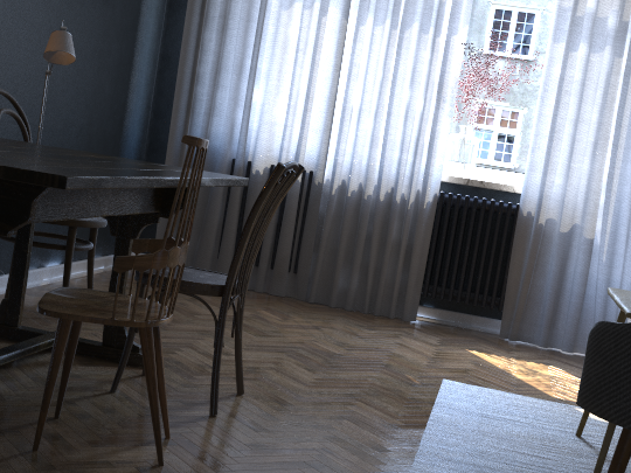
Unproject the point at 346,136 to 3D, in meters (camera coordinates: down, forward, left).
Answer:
(-0.56, 5.81, -0.17)

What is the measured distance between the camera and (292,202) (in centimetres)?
589

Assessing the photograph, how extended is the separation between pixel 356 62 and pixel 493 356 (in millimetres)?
1793

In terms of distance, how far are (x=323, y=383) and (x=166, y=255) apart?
4.87 ft

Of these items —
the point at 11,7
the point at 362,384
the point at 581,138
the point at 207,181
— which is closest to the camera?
the point at 207,181

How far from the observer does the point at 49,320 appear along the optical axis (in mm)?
4228

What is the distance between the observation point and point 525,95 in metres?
6.03

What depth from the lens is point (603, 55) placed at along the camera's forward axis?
5.57 meters

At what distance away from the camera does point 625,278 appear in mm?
5543

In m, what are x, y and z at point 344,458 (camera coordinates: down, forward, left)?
(0.64, 3.00, -0.08)

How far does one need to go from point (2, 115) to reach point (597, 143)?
120 inches

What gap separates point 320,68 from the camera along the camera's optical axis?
5884mm

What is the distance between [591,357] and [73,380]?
1.69m

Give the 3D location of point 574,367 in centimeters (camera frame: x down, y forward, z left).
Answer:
(65, 522, -127)

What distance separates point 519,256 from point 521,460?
252 cm

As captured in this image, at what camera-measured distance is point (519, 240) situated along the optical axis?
5700 mm

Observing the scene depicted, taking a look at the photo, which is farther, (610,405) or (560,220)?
(560,220)

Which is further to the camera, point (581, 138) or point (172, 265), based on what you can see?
point (581, 138)

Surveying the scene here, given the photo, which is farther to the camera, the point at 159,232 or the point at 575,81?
the point at 159,232

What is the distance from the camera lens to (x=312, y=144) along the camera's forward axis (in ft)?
19.4

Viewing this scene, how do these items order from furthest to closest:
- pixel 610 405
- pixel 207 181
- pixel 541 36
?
1. pixel 541 36
2. pixel 207 181
3. pixel 610 405

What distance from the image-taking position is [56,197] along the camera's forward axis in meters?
2.77

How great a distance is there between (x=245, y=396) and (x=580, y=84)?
297 centimetres
